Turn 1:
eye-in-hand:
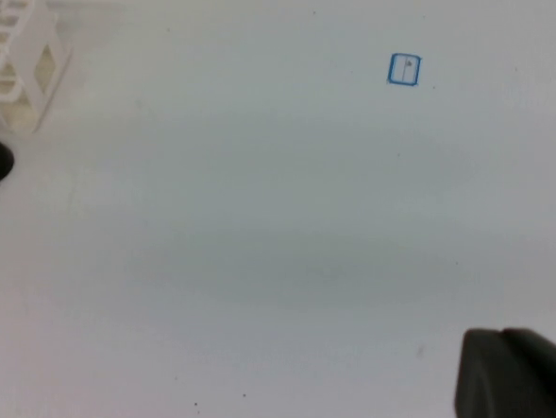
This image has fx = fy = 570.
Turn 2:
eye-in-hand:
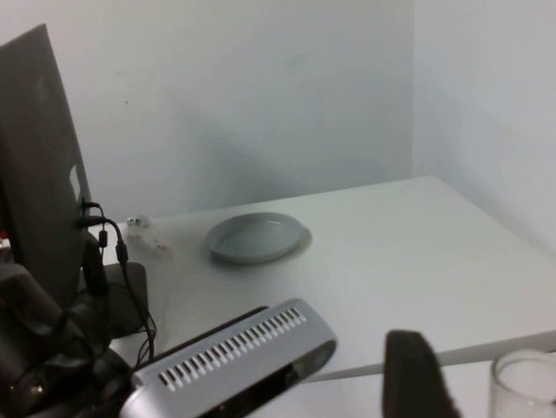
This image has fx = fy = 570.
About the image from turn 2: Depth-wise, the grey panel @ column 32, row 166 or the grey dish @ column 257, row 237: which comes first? The grey panel.
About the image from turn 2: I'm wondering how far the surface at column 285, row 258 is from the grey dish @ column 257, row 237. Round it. About 9 centimeters.
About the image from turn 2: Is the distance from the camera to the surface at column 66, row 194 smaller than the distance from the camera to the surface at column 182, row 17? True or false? True.
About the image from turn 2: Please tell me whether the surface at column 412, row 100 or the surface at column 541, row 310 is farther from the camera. The surface at column 412, row 100.
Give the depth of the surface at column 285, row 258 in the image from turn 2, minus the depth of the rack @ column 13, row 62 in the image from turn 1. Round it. 46 centimeters.
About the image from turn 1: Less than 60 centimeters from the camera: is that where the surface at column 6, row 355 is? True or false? True.
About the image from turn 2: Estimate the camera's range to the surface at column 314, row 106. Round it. About 116 centimeters.
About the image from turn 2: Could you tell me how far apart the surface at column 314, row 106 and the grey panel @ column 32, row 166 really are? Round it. About 69 centimeters.
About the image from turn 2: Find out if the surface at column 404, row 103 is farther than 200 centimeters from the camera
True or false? False.
